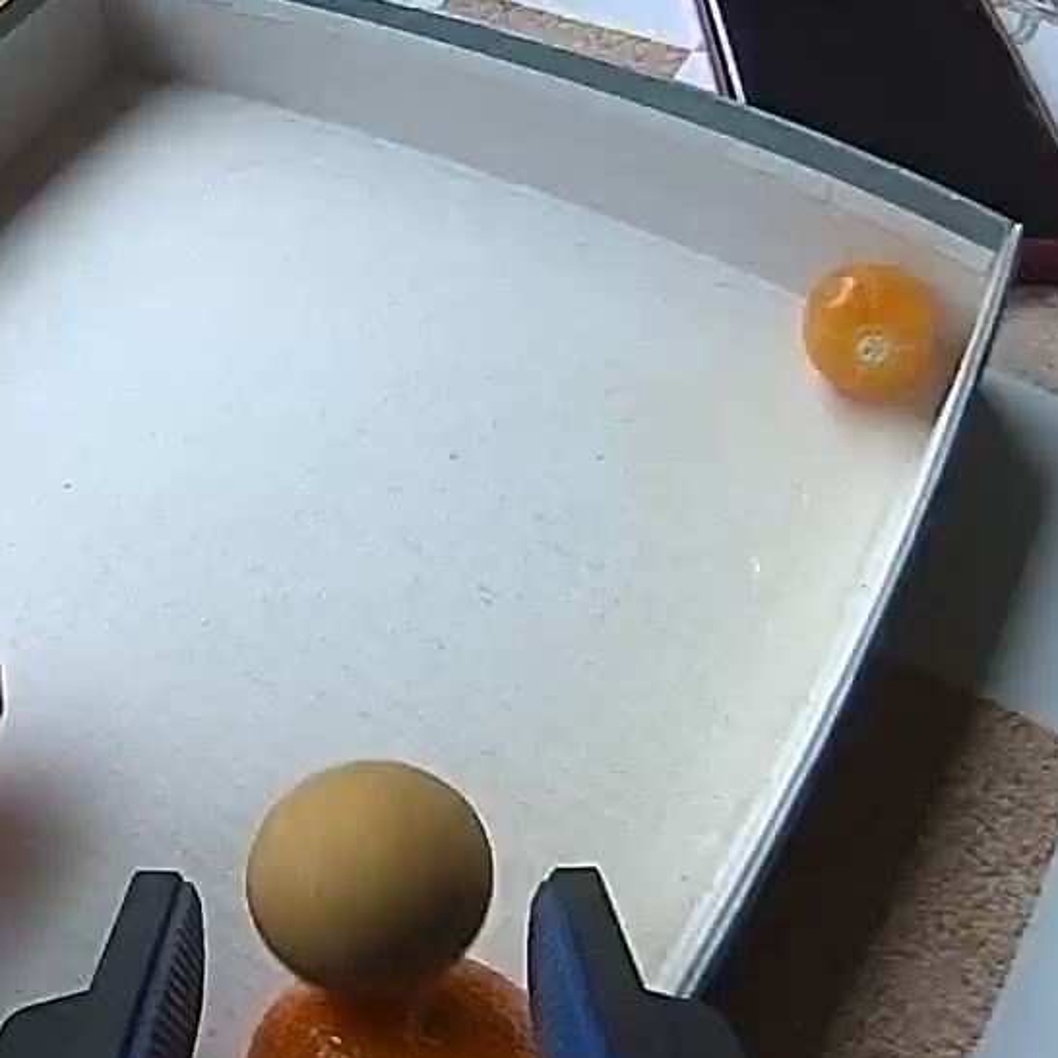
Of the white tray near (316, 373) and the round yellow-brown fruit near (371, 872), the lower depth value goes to the round yellow-brown fruit.
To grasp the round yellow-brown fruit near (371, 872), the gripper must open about 2.4 centimeters.
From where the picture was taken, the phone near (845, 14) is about 23.7 centimeters away.
